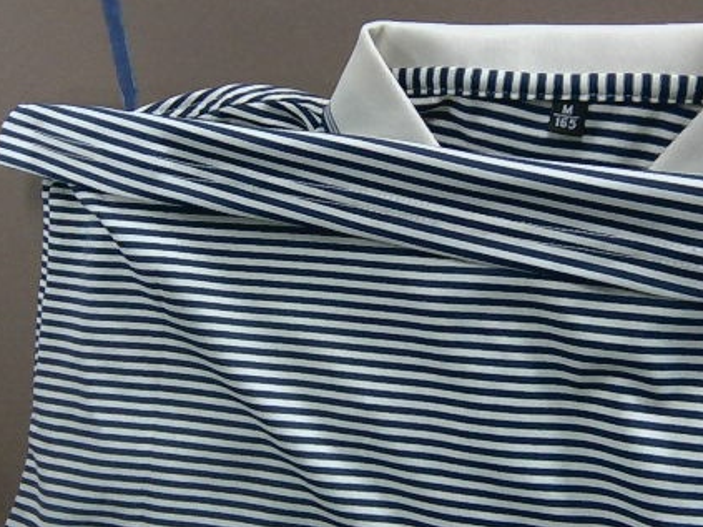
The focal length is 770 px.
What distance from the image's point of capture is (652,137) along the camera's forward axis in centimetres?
29.5

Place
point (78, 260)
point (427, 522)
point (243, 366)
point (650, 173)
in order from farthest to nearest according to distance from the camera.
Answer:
point (78, 260), point (243, 366), point (427, 522), point (650, 173)

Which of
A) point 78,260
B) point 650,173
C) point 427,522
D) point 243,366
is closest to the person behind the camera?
point 650,173

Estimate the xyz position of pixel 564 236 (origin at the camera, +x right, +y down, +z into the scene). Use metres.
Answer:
(0.084, -0.011, 0.297)

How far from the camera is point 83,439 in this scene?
0.368 meters

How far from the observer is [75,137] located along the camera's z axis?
0.362 m

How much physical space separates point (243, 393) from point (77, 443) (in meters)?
0.088

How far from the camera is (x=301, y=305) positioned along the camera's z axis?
33.9 centimetres

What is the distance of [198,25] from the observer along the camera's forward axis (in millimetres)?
360

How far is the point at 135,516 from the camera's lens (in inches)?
14.05

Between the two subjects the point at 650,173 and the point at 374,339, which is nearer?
the point at 650,173

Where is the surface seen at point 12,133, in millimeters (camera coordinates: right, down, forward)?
(-157, -60, 374)

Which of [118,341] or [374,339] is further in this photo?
[118,341]

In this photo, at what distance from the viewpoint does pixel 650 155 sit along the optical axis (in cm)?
29.6

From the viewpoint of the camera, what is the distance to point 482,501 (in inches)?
12.24

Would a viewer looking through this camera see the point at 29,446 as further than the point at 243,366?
Yes

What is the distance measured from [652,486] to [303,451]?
0.145m

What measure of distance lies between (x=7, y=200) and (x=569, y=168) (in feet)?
0.891

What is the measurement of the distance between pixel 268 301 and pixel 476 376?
0.320 feet

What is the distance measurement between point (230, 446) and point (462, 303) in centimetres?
12.5

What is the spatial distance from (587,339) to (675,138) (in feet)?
0.282

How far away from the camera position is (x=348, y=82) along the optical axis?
1.065 feet

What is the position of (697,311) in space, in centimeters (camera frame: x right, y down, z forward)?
(13.3, 1.8, 28.5)
